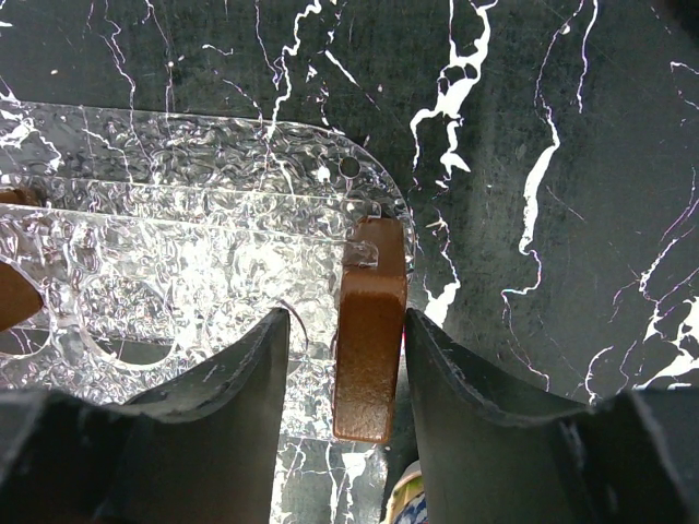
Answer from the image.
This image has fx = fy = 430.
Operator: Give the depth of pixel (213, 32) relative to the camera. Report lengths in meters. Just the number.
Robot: 0.177
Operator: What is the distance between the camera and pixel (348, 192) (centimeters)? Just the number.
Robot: 19.3
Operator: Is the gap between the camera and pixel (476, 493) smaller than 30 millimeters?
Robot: no
